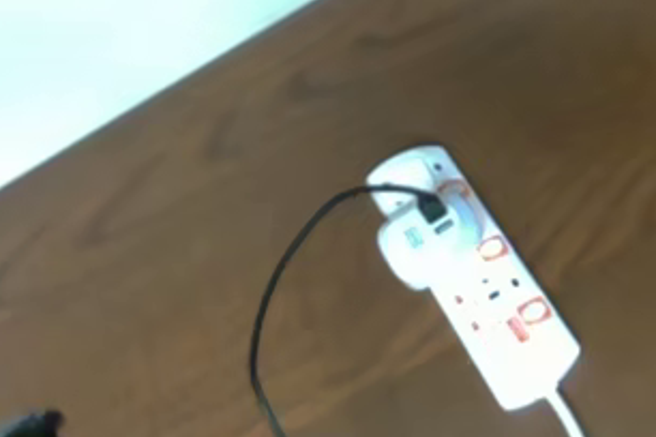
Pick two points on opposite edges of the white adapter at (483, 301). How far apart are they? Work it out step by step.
Real size ≈ 20.8 cm
Opposite edges: (385, 161), (548, 394)
Size in the image = √((548 − 385)² + (394 − 161)²) = 284 px
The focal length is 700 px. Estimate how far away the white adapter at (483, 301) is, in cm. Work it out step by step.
Depth = focal length × real size / size in the image = 700 × 20.8 / 284 = 51.3 cm
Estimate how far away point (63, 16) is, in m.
0.560
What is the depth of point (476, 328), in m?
0.478
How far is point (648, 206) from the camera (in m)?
0.508
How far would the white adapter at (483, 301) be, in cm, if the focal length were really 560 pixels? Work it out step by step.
Depth = focal length × real size / size in the image = 560 × 20.8 / 284 = 41.0 cm
